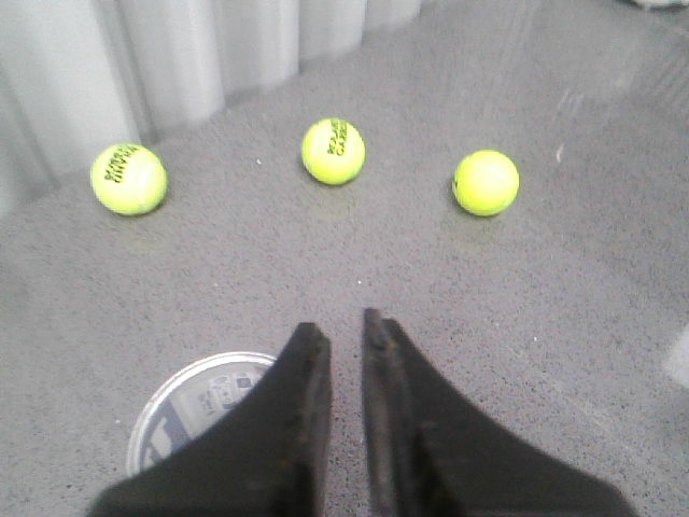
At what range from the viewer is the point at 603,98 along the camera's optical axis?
2.331 ft

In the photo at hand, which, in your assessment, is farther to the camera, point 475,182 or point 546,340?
point 475,182

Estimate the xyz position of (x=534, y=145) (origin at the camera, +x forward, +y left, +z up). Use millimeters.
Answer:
(640, -228, 107)

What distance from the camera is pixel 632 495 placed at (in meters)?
0.395

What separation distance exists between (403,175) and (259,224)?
0.171m

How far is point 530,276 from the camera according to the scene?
0.515m

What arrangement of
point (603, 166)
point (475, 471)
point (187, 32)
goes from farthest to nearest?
point (603, 166) > point (187, 32) > point (475, 471)

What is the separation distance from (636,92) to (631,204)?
0.742 feet

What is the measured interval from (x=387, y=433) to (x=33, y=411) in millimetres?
406

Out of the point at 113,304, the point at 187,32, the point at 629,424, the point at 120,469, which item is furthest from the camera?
the point at 187,32

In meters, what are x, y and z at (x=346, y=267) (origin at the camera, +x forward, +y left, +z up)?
(0.506, -0.001, -0.032)

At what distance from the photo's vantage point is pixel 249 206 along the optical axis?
1.793 feet

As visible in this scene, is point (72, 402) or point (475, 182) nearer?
point (72, 402)

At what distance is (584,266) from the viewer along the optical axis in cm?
52.6

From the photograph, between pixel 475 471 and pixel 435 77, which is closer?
pixel 475 471

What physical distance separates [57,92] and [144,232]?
152mm

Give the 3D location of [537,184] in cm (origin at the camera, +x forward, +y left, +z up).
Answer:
(59.7, -21.6, 5.6)

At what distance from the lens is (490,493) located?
58 millimetres

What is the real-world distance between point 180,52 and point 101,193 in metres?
0.182

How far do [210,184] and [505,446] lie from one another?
0.524 m

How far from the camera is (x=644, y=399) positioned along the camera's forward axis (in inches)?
17.46

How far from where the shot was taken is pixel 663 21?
0.852m

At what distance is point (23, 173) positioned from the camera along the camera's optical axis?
20.75 inches
